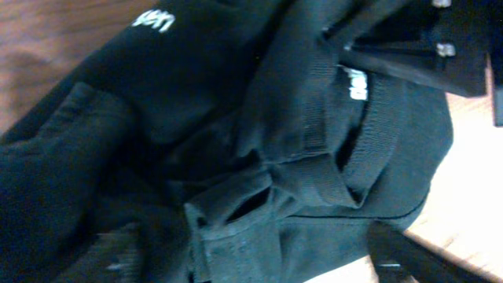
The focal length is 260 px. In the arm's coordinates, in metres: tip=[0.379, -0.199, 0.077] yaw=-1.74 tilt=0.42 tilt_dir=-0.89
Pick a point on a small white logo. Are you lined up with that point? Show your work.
Small white logo: pixel (156, 18)
Going straight down, the gripper lands at: (234, 204)
Offset right in the picture ≈ -0.034 m
Offset up in the picture ≈ 0.088 m
Picture right, in the arm's axes = (cos(yaw), sin(yaw)) = (cos(-1.74), sin(-1.74)) = (-0.168, -0.986)
Picture up, in the arm's axes = (-sin(yaw), cos(yaw)) = (0.986, -0.168)
Move = offset right * picture right + offset up * picture up = -0.034 * (-0.168, -0.986) + 0.088 * (0.986, -0.168) = (0.092, 0.019) m
Target = tip + move = (0.379, -0.199) + (0.092, 0.019) = (0.471, -0.180) m
Distance to move = sqrt(0.092^2 + 0.019^2) = 0.094 m
Lined up (within 0.02 m)? 0.094 >= 0.02, so no
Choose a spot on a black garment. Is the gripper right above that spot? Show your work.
Black garment: pixel (259, 165)
Going straight down, the gripper lands at: (234, 204)
Offset right in the picture ≈ 0.016 m
Offset up in the picture ≈ 0.015 m
Picture right, in the arm's axes = (cos(yaw), sin(yaw)) = (cos(-1.74), sin(-1.74)) = (-0.168, -0.986)
Picture up, in the arm's axes = (-sin(yaw), cos(yaw)) = (0.986, -0.168)
Move = offset right * picture right + offset up * picture up = 0.016 * (-0.168, -0.986) + 0.015 * (0.986, -0.168) = (0.012, -0.018) m
Target = tip + move = (0.379, -0.199) + (0.012, -0.018) = (0.391, -0.217) m
Distance to move = sqrt(0.012^2 + (-0.018)^2) = 0.022 m
Lined up (within 0.02 m)? 0.022 >= 0.02, so no
